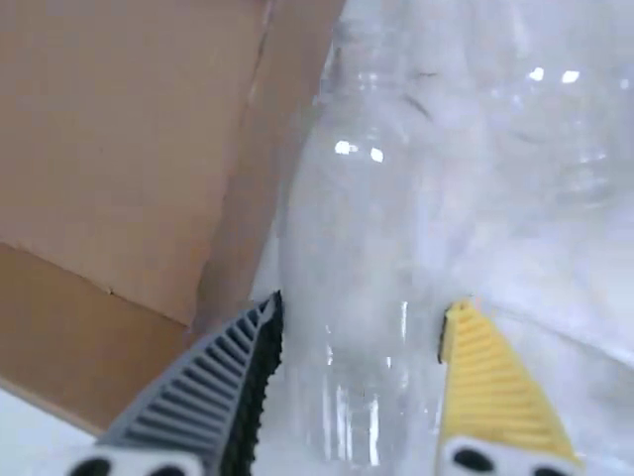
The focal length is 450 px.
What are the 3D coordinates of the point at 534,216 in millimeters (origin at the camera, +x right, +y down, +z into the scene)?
(61, -6, 128)

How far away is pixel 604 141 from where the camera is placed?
0.390 ft

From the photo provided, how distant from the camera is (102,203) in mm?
176

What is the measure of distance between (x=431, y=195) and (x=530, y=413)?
0.224ft

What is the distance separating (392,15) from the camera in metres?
0.12

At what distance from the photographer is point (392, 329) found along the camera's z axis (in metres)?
0.15

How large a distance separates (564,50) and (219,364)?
117 mm

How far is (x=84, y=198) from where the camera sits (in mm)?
178

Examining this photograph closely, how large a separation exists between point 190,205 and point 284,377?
72 millimetres

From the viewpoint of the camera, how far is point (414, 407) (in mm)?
155

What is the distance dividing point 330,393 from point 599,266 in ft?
0.32

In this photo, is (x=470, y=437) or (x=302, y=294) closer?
(x=470, y=437)

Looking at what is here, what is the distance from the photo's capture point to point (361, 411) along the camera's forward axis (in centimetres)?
16.1

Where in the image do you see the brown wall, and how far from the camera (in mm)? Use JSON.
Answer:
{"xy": [130, 149], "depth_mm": 166}

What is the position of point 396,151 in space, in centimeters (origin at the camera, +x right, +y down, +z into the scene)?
(2.4, -2.6, 13.6)

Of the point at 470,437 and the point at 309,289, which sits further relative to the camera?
the point at 309,289

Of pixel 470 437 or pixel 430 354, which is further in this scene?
pixel 430 354

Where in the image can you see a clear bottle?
[366, 219]

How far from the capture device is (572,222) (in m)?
0.13
